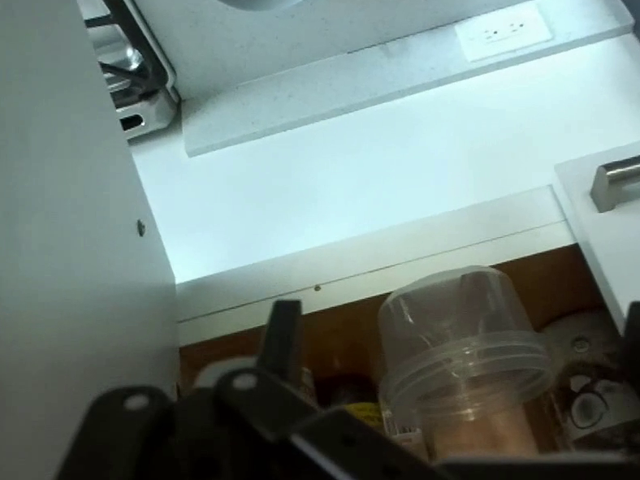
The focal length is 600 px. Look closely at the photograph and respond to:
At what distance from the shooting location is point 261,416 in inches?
4.08

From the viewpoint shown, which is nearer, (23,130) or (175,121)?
(23,130)

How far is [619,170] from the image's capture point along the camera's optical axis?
0.356m

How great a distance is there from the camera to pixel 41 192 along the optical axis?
188 mm

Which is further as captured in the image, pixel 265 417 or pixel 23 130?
pixel 23 130

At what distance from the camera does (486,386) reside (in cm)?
39.8

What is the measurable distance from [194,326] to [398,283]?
147mm

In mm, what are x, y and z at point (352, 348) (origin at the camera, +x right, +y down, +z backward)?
(27, 88, -477)

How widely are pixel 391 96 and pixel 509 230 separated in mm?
527

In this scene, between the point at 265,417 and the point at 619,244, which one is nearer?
the point at 265,417

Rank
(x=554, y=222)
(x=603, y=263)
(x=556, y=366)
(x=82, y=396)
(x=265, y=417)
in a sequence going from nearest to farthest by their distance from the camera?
(x=265, y=417) → (x=82, y=396) → (x=603, y=263) → (x=554, y=222) → (x=556, y=366)

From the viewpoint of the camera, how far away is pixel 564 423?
1.549ft

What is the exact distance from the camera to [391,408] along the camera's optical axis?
39.0 cm

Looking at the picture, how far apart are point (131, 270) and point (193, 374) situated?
172 millimetres

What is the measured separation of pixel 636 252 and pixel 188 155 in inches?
27.54

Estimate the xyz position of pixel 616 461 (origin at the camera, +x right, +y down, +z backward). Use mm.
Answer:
(48, 36, -94)

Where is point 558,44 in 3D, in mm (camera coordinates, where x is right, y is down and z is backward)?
(348, -285, -863)

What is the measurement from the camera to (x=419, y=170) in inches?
32.55

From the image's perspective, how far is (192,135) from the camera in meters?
0.929

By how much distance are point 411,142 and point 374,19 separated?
0.198 metres

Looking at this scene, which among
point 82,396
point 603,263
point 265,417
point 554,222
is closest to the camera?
point 265,417

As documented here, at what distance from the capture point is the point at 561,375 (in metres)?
0.481

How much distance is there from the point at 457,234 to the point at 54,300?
0.950ft
